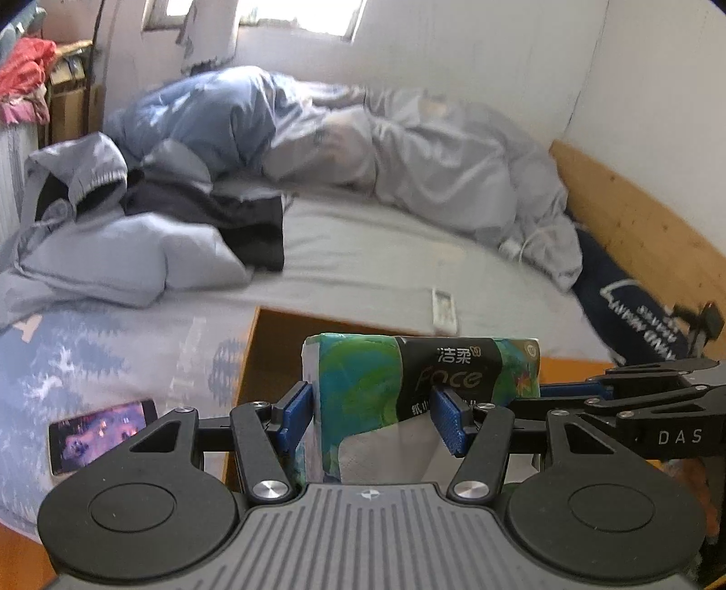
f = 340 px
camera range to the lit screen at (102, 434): 264 mm
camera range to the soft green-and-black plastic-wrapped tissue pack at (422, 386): 139 mm
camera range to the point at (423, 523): 49 mm
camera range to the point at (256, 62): 1026 mm
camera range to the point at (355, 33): 1019 mm
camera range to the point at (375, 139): 925 mm
